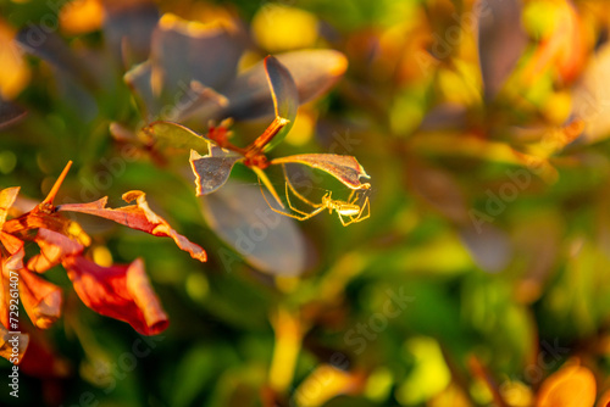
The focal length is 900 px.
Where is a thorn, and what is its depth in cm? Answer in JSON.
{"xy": [56, 185], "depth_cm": 17.8}
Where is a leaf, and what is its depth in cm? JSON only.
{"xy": [137, 219], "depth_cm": 17.2}
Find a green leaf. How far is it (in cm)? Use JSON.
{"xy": [332, 167], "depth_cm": 17.2}
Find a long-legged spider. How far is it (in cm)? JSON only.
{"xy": [327, 204], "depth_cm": 18.4}
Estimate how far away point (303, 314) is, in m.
0.272
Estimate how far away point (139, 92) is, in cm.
22.4
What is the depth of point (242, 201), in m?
0.230
